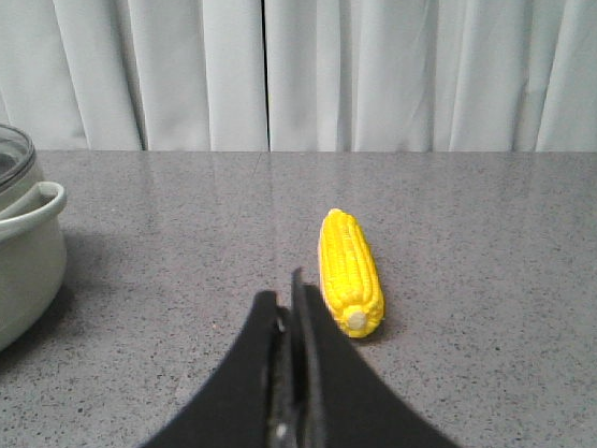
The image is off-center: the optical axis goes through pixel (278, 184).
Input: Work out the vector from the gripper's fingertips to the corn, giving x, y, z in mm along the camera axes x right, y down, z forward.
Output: (52, 47, 294)
